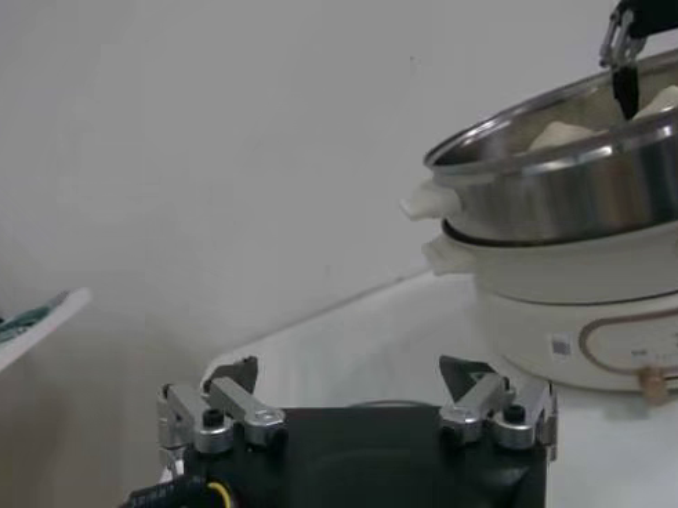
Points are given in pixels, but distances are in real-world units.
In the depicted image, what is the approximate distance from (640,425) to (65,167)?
2.601 feet

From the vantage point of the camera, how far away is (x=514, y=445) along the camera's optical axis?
150 millimetres

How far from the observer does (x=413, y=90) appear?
695 millimetres

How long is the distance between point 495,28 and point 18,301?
88.4 centimetres

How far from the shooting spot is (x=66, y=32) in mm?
647

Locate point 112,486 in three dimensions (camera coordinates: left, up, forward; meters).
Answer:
(0.442, -0.453, 0.860)

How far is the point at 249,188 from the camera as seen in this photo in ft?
2.371

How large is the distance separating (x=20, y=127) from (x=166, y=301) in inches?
13.72

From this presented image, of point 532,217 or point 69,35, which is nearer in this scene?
point 532,217

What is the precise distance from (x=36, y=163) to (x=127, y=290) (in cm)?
24.3

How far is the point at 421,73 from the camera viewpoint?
2.259ft

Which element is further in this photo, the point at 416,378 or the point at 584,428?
the point at 416,378

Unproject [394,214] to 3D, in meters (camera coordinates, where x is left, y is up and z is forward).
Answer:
(-0.090, 0.064, 0.746)

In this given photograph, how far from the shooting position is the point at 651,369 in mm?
340

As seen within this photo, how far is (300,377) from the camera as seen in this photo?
0.599 meters

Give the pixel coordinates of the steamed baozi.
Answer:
[561, 134]

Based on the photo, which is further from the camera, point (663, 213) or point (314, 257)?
point (314, 257)

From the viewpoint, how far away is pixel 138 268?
74.8 cm
